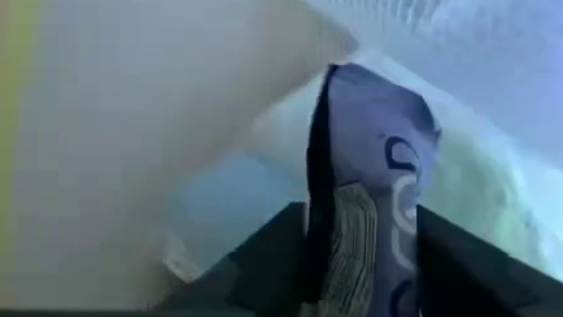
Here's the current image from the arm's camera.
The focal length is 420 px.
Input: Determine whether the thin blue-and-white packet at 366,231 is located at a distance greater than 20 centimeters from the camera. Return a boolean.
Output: false
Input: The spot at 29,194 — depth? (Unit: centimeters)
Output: 13.5 centimeters
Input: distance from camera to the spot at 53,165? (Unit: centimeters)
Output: 14.3 centimeters
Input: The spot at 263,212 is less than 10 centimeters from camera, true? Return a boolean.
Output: false
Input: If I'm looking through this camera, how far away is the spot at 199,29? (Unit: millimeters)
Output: 201 millimeters
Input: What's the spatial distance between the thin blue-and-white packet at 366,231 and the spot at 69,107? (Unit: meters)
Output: 0.120 meters
